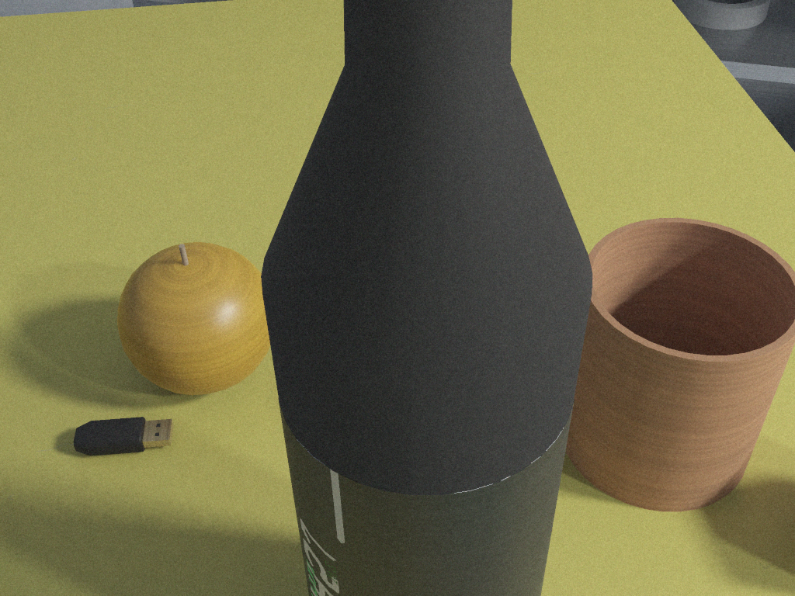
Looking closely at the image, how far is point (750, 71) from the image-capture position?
0.94m

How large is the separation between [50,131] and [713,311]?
43.5cm

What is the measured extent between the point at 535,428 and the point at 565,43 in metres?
0.53

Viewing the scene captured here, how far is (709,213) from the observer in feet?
1.74

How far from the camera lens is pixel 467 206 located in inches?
6.83

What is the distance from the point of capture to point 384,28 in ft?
0.52

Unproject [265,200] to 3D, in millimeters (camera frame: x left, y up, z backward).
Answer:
(78, 58, -546)

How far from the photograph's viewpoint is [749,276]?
1.237 ft

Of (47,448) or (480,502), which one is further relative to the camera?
(47,448)

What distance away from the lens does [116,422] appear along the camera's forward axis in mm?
408

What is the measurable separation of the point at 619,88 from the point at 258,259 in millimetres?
290

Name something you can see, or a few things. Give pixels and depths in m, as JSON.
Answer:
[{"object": "plug", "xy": [122, 435], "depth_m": 0.402}]

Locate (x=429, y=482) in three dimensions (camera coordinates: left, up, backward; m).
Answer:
(-0.007, -0.041, -0.206)

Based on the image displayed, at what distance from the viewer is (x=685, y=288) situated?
15.76 inches

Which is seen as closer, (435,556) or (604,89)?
(435,556)

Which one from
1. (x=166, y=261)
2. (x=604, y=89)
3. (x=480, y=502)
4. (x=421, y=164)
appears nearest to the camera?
(x=421, y=164)

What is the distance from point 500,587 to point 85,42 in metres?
0.59

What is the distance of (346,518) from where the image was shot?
0.739ft
